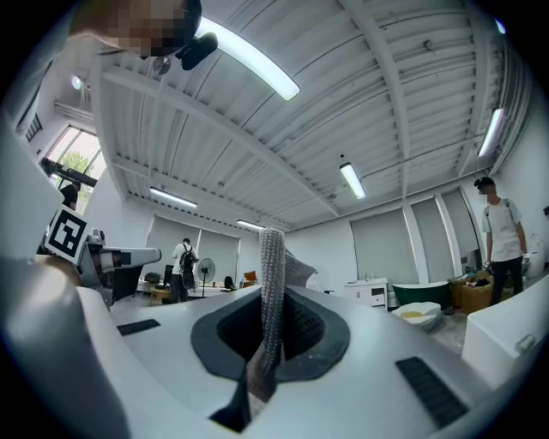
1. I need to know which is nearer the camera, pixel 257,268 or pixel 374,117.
pixel 374,117
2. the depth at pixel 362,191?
I'd say 2.22 m.
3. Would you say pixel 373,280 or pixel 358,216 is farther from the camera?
Pixel 358,216.
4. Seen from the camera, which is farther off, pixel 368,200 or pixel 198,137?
My answer is pixel 368,200.
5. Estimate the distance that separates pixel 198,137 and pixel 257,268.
roughly 5.34 m
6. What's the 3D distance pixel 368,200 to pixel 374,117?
I get 2.44 m.
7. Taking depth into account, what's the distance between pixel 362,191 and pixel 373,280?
Roughly 2.16 m in a straight line.
